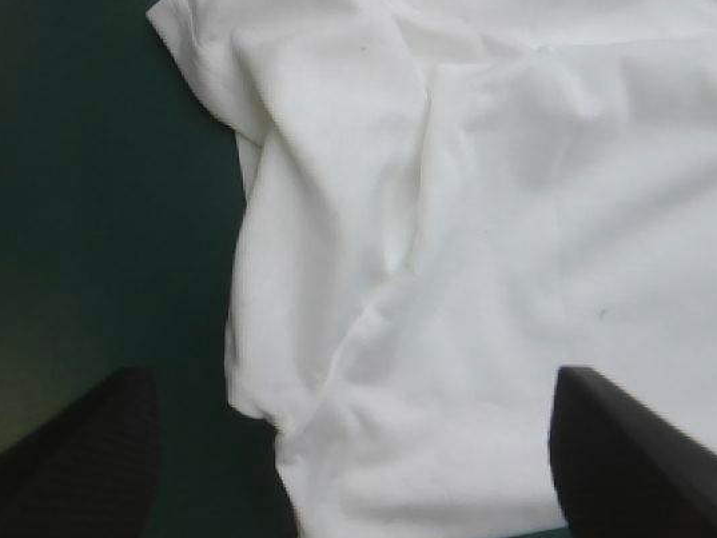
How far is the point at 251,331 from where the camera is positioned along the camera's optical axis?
0.246 meters

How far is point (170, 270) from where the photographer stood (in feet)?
0.878

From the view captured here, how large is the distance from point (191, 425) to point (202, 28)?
6.35 inches

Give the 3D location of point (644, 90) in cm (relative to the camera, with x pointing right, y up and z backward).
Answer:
(12.8, 8.0, -29.5)

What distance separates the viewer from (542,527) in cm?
27.3

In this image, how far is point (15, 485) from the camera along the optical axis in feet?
0.262

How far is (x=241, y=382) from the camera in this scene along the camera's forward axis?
0.240m

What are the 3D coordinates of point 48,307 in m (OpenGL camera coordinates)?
(-0.122, -0.015, -0.262)

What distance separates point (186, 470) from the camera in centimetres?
26.3

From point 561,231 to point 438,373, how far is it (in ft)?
0.269

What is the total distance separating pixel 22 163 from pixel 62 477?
21.4 centimetres

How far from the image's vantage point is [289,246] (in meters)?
0.265

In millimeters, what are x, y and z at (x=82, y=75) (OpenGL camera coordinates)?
(-113, 79, -268)

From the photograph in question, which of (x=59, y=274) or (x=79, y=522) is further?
(x=59, y=274)

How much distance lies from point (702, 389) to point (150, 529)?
0.766 feet

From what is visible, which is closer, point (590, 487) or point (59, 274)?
point (590, 487)

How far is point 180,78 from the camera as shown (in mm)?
272

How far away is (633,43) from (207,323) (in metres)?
0.224

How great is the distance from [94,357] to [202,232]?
64 millimetres

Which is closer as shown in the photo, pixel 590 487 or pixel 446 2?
pixel 590 487

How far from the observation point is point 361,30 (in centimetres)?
27.7
